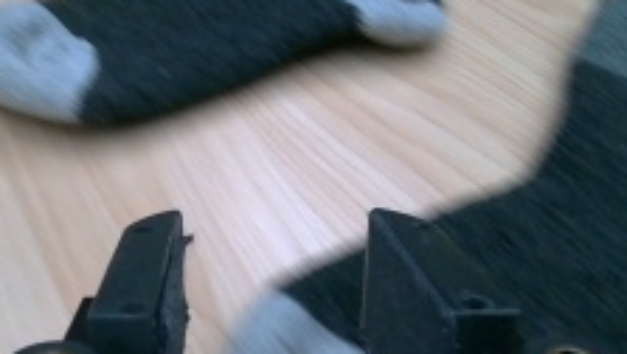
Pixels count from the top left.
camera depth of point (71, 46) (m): 0.24
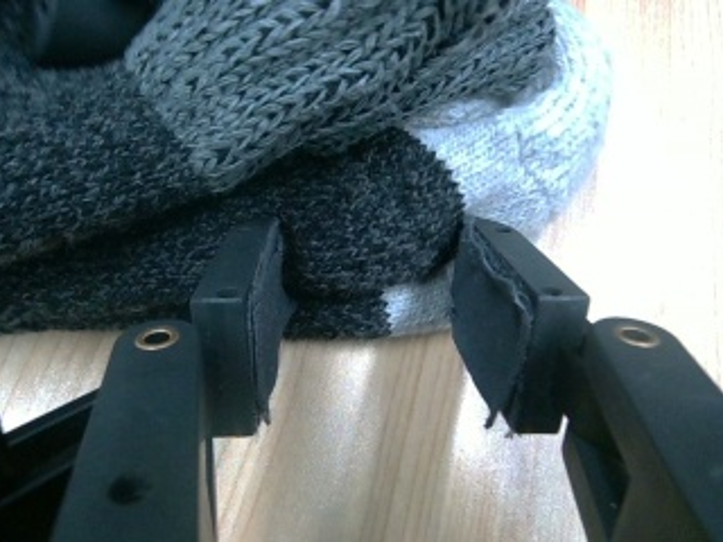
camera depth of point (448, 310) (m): 0.10
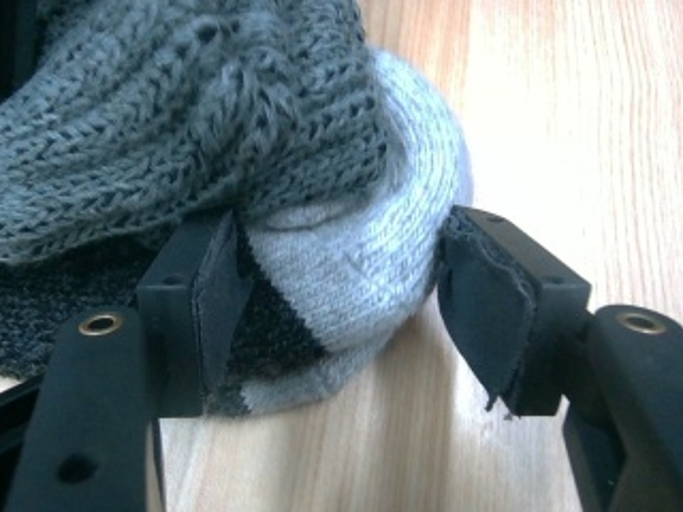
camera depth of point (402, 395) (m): 0.11
